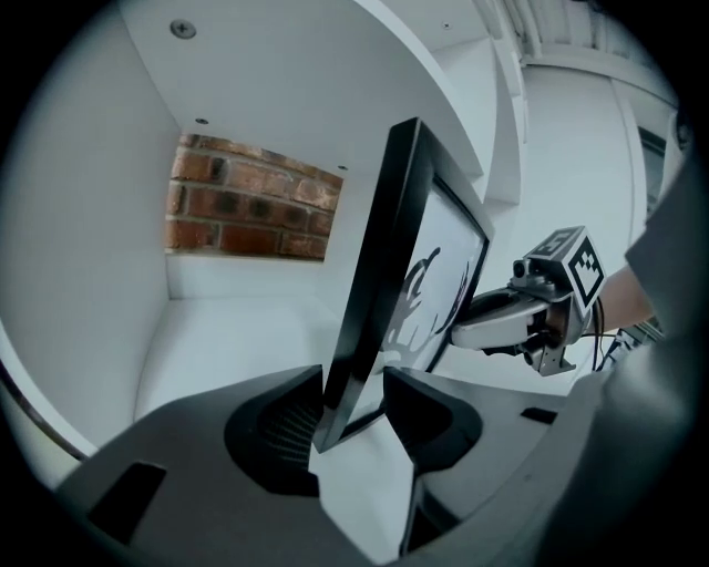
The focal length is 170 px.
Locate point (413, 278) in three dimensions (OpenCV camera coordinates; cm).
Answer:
(3.1, -0.2, 8.4)

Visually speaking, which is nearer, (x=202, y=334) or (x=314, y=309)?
(x=202, y=334)

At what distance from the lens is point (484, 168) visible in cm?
10.9

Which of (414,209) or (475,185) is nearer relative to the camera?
(414,209)

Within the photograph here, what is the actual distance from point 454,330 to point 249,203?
0.372m

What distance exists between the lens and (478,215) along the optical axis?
0.099m

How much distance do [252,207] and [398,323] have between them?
326mm

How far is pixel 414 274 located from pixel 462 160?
0.110 meters

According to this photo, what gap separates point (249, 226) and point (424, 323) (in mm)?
332

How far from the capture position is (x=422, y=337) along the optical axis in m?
0.114

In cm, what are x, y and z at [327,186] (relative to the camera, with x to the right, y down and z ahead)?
(-5.9, -21.6, 34.5)

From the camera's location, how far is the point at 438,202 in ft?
0.240

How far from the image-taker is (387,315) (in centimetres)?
7.4

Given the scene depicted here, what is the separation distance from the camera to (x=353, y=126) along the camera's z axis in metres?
0.107

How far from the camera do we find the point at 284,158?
267 millimetres

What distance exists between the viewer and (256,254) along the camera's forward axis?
0.311m

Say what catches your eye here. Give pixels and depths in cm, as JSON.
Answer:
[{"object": "brick wall", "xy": [249, 210], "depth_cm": 27.2}]

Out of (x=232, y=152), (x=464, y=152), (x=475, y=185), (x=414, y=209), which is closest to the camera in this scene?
(x=414, y=209)
